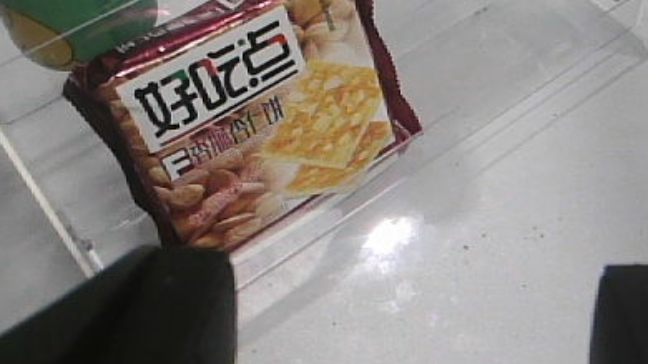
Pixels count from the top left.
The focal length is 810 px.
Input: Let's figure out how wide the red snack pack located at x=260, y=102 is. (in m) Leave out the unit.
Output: 0.135
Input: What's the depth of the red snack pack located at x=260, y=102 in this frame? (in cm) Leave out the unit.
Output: 37.0
